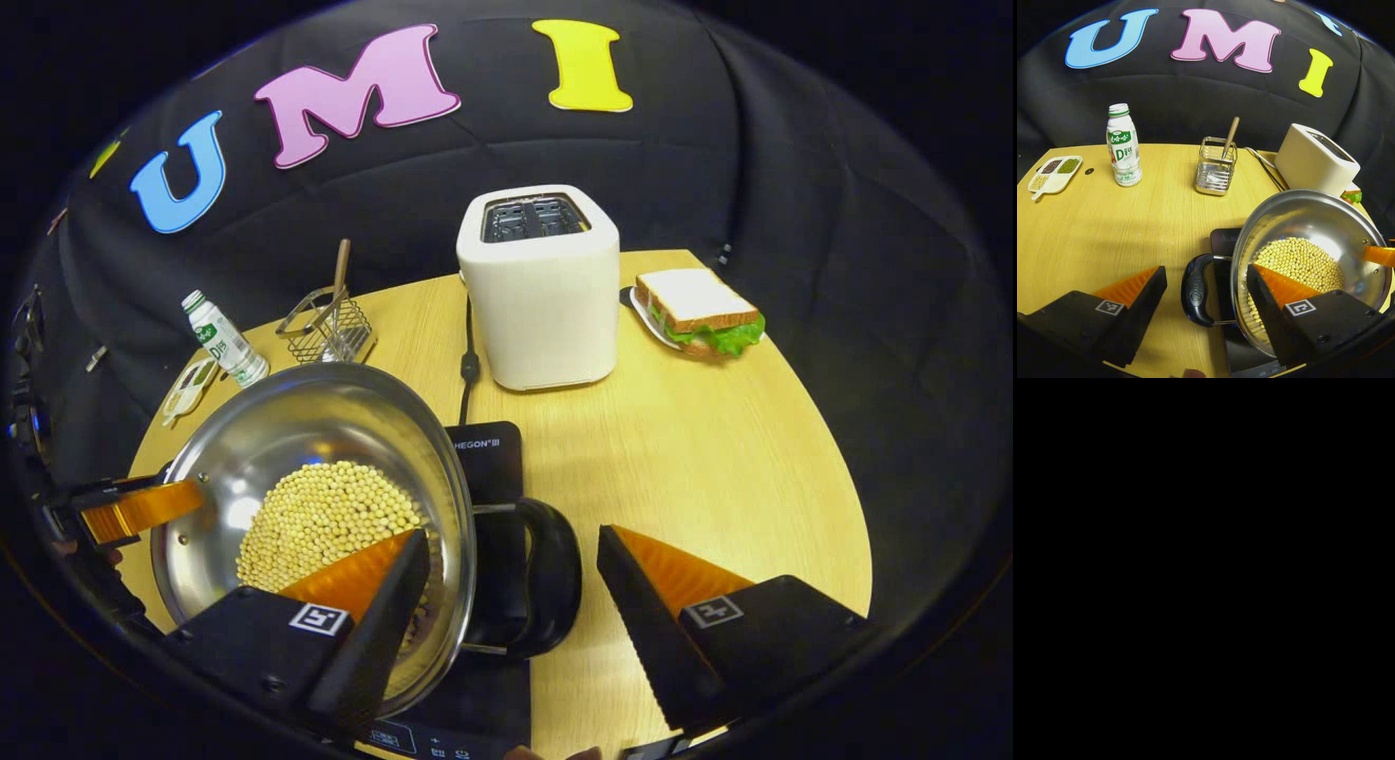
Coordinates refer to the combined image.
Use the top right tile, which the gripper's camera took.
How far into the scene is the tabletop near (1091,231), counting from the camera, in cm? Roughly 25.8 centimetres.
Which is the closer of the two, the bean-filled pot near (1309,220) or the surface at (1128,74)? The bean-filled pot near (1309,220) sits closer.
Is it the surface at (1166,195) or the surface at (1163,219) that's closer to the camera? The surface at (1163,219), by the look of it.
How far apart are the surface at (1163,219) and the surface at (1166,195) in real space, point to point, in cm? 7.0 centimetres
